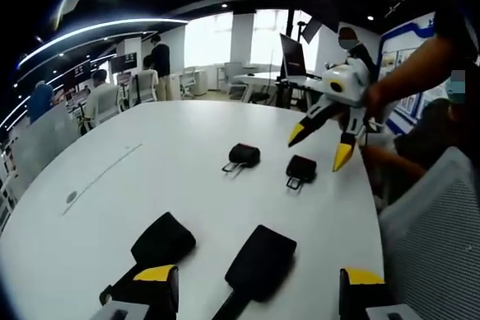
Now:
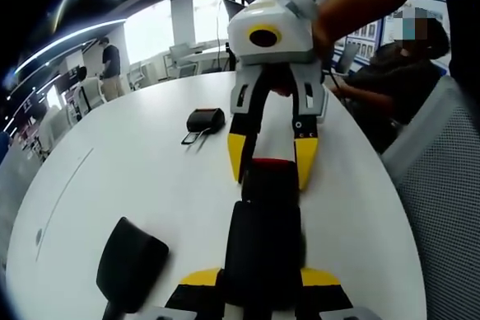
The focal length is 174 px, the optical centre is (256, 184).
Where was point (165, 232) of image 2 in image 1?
[195, 230]
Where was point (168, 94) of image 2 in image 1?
[216, 113]
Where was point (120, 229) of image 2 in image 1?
[164, 220]
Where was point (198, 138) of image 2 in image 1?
[236, 169]
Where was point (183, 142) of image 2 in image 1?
[223, 169]
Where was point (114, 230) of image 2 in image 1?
[158, 219]
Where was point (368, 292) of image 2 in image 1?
[328, 314]
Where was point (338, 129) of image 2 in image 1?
[350, 185]
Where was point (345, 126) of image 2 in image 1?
[357, 183]
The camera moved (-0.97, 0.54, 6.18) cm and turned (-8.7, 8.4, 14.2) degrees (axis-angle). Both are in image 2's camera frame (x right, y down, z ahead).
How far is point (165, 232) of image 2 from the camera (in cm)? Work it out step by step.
Same point in image 1: (195, 230)
Lens distortion: too large to triangulate
Estimated depth: about 14.1 cm
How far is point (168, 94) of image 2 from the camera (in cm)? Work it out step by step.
Same point in image 1: (216, 113)
Lens distortion: too large to triangulate
Estimated depth: about 40.1 cm
